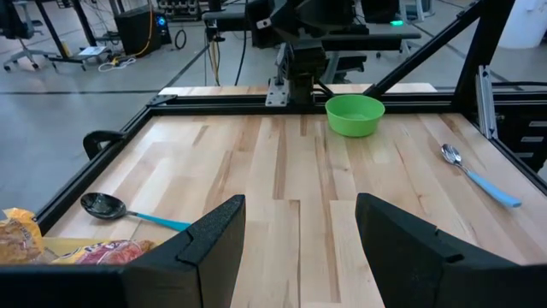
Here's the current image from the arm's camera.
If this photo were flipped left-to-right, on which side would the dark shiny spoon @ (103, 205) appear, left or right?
Right.
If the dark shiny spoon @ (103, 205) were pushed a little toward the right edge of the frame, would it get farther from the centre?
No.
